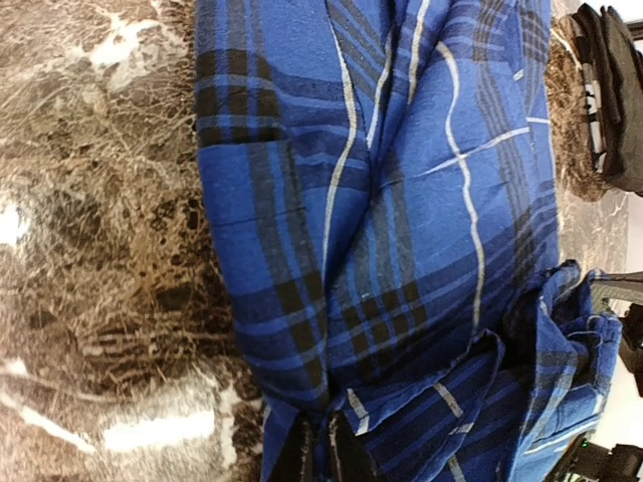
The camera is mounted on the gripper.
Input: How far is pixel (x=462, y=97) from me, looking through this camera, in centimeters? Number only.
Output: 13.0
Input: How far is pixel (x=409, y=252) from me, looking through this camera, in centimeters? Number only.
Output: 12.2
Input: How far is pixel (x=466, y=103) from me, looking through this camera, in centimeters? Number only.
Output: 13.6
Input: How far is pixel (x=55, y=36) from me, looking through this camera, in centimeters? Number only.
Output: 7.7
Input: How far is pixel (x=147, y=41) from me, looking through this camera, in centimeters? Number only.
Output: 9.3
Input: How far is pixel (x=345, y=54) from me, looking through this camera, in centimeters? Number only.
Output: 11.1
